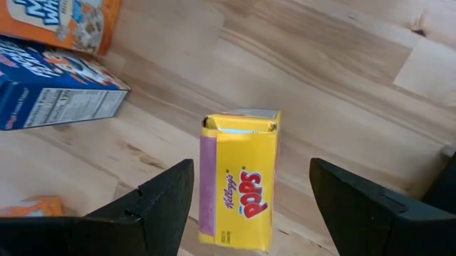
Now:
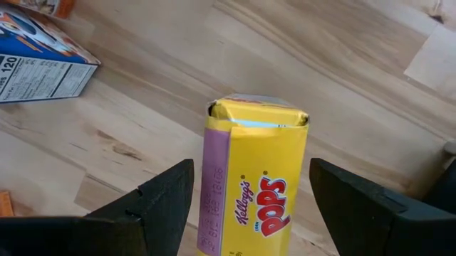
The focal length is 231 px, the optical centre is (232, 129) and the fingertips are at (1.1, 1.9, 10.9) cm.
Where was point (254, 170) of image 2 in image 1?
[235, 166]
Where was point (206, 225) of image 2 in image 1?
[204, 210]
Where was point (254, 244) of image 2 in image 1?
[239, 225]
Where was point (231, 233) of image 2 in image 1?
[222, 216]
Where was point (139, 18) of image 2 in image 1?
[160, 50]
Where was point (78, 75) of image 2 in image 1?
[113, 99]
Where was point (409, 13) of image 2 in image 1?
[392, 30]
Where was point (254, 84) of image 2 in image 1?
[257, 99]
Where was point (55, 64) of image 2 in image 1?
[96, 92]
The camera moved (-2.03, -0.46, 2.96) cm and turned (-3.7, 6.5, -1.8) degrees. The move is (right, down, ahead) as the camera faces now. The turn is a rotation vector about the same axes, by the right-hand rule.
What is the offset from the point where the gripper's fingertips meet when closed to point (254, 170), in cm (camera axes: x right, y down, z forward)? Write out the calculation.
Match in image 1: (235, 166)
Lens distortion: small
With the camera's turn undone = (235, 166) rotated by (3.7, -6.5, 1.8) degrees = (208, 151)
Parallax in x = 208 − 254 = -46 px
Pixels from centre = 208 − 232 = -24 px
Depth = (focal length × move right − pixels from centre × move ahead) ÷ parallax = (231 × (-2.03) − (-24) × 2.96) ÷ (-46) = (-468.93 − (-71.04)) ÷ (-46) = -397.89 ÷ (-46) = 8.6 cm
Right of the camera = (x − centre x) × depth ÷ focal length = (254 − 232) × 8.6 ÷ 231 = 0.8 cm
Down from the camera = (y − centre y) × depth ÷ focal length = (170 − 129) × 8.6 ÷ 231 = 1.5 cm
Offset = (right, down, depth) − fingertips = (0.8, 1.5, 8.6) − (1.1, 1.9, 10.9) = (-0.3, -0.4, -2.3) cm
Between the fingers? maybe
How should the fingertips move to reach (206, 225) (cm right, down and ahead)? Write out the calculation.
Match in image 1: (204, 210)
Lens distortion: small
With the camera's turn undone = (204, 210) rotated by (3.7, -6.5, 1.8) degrees = (175, 194)
Parallax in x = 175 − 206 = -31 px
Pixels from centre = 175 − 232 = -57 px
Depth = (focal length × move right − pixels from centre × move ahead) ÷ parallax = (231 × (-2.03) − (-57) × 2.96) ÷ (-31) = (-468.93 − (-168.72)) ÷ (-31) = -300.21 ÷ (-31) = 9.7 cm
Right of the camera = (x − centre x) × depth ÷ focal length = (206 − 232) × 9.7 ÷ 231 = -1.1 cm
Down from the camera = (y − centre y) × depth ÷ focal length = (225 − 129) × 9.7 ÷ 231 = 4.0 cm
Offset = (right, down, depth) − fingertips = (-1.1, 4.0, 9.7) − (1.1, 1.9, 10.9) = (-2.2, 2.1, -1.2) cm
Between the fingers? maybe
